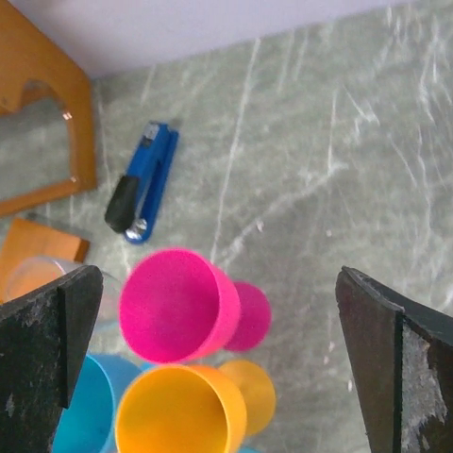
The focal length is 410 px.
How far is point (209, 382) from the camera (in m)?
0.270
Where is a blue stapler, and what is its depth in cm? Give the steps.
Pixel: (142, 184)
Edge pixels: (124, 237), (162, 122)
Apparent size = √((162 - 124)² + (237 - 122)²) = 121 px
True size ≈ 14.8 cm
Depth = focal length × true size / apparent size = 410 × 14.8 / 121 = 50.1 cm
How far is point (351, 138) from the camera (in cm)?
45.6
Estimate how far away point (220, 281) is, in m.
0.294
